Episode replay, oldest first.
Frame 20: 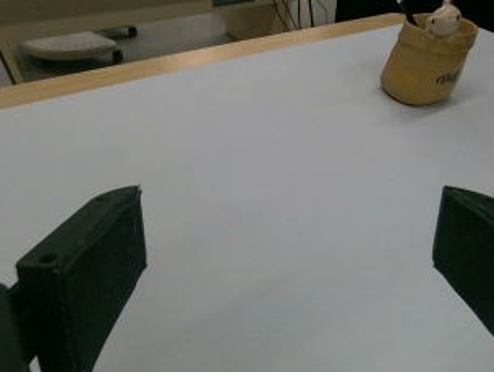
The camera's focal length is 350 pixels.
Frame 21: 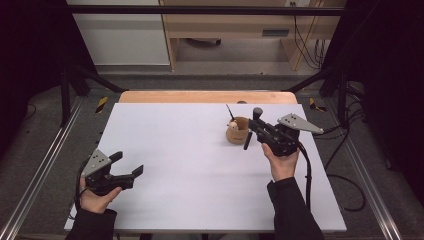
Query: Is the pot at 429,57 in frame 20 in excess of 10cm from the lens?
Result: Yes.
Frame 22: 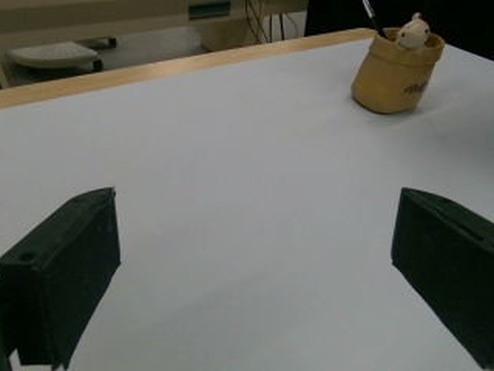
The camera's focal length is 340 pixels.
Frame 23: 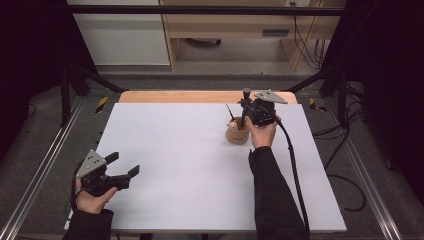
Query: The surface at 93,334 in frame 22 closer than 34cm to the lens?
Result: Yes.
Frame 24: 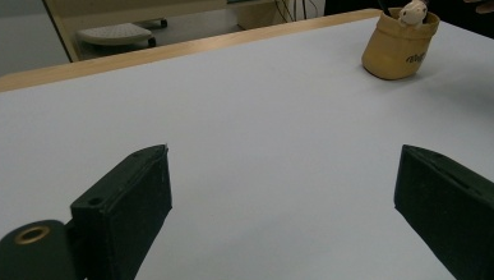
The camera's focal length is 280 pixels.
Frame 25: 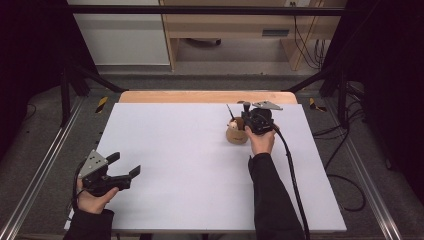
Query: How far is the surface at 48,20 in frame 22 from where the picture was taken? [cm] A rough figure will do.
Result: About 119cm from the camera.
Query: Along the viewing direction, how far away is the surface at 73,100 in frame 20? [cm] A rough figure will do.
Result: 38cm from the camera.
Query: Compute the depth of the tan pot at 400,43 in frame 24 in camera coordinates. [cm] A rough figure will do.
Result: Roughly 35cm from the viewpoint.
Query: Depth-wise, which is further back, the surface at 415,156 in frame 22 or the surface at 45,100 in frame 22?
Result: The more distant is the surface at 45,100 in frame 22.
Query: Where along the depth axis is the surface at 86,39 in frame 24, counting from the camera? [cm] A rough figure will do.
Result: 171cm.
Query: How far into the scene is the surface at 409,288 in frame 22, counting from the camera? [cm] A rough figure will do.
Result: Somewhere near 23cm.
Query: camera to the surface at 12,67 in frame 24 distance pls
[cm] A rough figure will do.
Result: Roughly 119cm.
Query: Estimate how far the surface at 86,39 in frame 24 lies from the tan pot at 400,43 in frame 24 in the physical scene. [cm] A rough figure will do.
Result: approx 186cm
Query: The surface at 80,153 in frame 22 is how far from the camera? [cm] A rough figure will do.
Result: Depth: 30cm.
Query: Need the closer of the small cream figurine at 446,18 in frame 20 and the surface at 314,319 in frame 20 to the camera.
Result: The surface at 314,319 in frame 20, it seems.
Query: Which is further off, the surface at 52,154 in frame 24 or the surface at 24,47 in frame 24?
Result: It would be the surface at 24,47 in frame 24.
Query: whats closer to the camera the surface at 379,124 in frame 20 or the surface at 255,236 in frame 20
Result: That would be the surface at 255,236 in frame 20.
